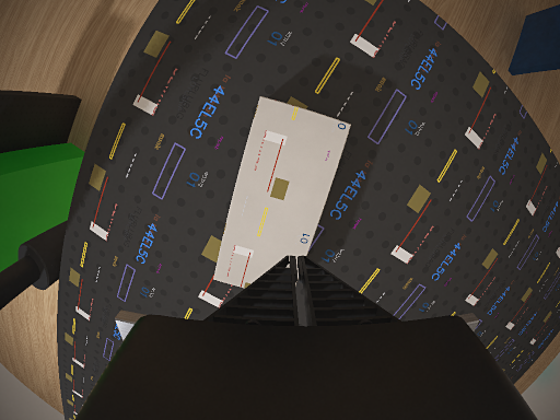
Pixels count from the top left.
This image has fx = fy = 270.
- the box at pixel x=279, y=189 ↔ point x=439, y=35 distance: 27.9 cm
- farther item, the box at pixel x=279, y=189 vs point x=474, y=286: point x=474, y=286
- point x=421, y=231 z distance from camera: 31.2 cm
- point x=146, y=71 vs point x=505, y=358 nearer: point x=146, y=71
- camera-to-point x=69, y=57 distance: 103.6 cm
